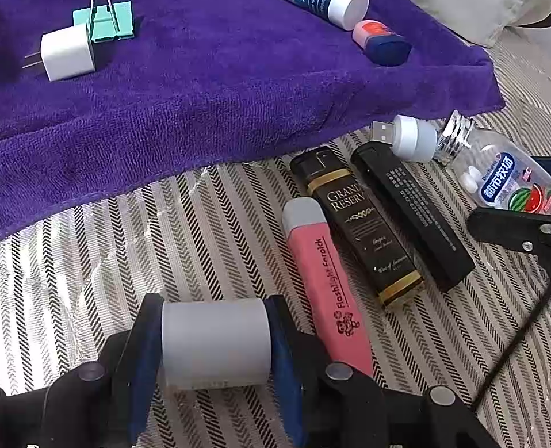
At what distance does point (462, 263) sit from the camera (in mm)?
141

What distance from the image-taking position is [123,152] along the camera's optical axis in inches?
4.87

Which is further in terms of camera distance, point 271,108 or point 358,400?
point 271,108

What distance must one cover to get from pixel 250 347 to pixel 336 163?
0.303 feet

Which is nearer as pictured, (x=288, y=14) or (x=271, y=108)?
(x=271, y=108)

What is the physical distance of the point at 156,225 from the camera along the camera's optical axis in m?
0.14

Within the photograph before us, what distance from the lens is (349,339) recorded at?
0.379 ft

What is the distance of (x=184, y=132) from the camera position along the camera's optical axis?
13.1cm

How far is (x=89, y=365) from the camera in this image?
0.236 ft

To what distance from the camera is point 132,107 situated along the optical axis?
0.12m

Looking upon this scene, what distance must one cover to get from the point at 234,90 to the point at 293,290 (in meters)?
0.08

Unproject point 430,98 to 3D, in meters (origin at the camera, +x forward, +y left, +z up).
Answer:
(0.181, -0.092, 0.070)

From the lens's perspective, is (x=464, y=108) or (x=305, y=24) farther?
(x=305, y=24)

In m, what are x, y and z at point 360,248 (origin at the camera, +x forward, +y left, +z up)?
(0.137, -0.034, -0.010)

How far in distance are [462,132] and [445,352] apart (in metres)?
0.11

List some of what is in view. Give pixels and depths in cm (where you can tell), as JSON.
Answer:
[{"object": "purple towel", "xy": [161, 92]}, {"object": "small white USB light", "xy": [409, 135], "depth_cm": 16.2}, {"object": "pink flashlight", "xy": [328, 276], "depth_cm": 12.6}, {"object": "teal binder clip", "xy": [104, 17], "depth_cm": 18.1}, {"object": "black-gold box", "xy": [360, 224], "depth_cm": 14.2}, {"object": "white charger", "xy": [67, 52], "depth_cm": 14.9}]

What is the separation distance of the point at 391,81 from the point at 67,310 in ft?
0.58

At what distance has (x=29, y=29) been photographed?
0.18 metres
